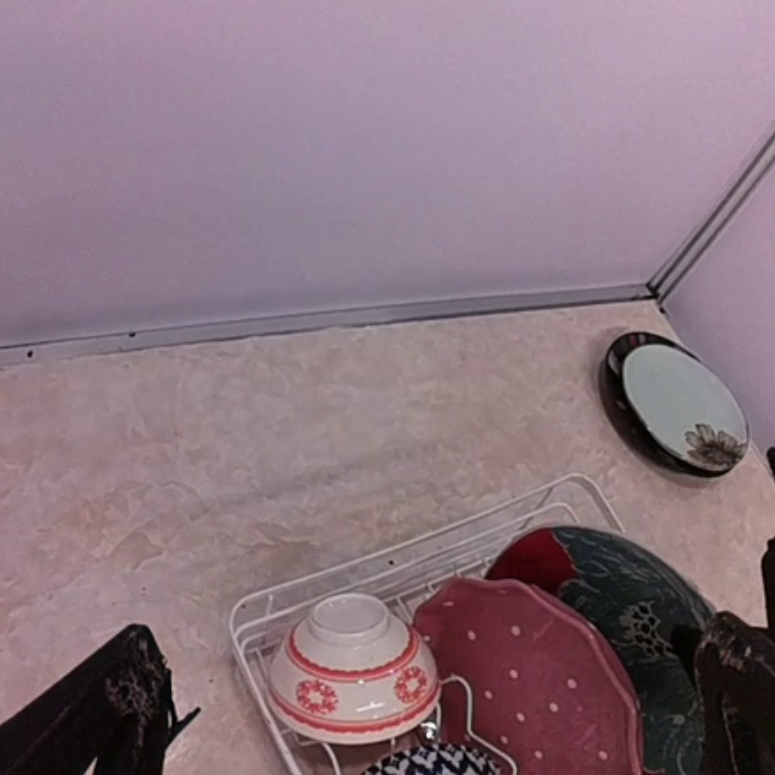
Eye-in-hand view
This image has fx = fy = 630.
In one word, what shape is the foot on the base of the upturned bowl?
Round
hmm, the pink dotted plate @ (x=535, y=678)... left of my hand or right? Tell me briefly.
Right, no doubt.
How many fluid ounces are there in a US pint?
There are 16 US fluid ounces in a US pint.
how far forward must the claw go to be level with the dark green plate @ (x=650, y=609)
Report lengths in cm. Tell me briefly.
The dark green plate @ (x=650, y=609): 17.0 cm.
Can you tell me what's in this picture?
A white wire rack holds an upside-down bowl and some colourful plates on a pale mottled surface, with more plates stacked near the corner and dark gripper fingers at the edges.
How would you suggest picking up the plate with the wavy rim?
Grip its rim gently and lift
